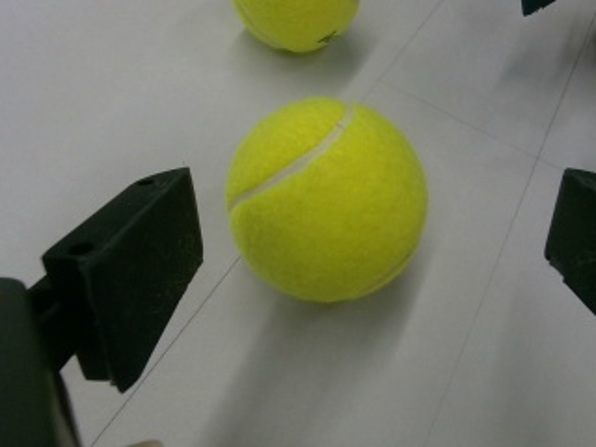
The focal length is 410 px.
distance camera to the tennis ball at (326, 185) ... 0.109m.
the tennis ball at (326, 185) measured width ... 0.061m.
